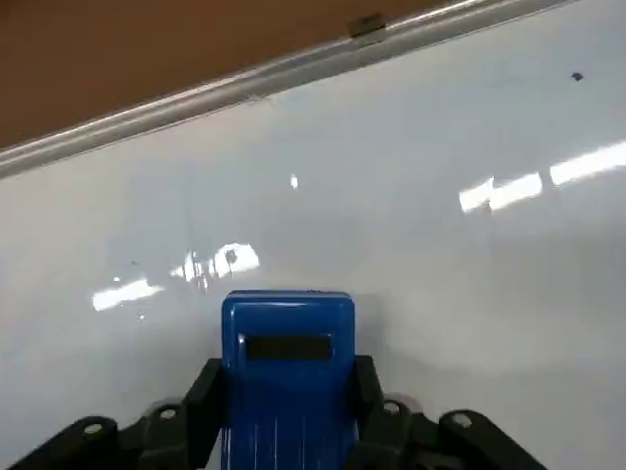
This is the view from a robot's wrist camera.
The surface at (x=533, y=229) to the surface at (x=14, y=171), how far?

Approximately 280 mm.

Give the 3D distance separating the surface at (x=456, y=15) and the surface at (x=600, y=421).

Approximately 182 mm.

I'd like the distance from the camera to the surface at (x=14, y=171).

Approximately 226 mm.

whats closer to the camera the surface at (x=241, y=403) or the surface at (x=445, y=323)

The surface at (x=241, y=403).

Depth estimate for the surface at (x=456, y=15), please.

Approximately 172 mm.

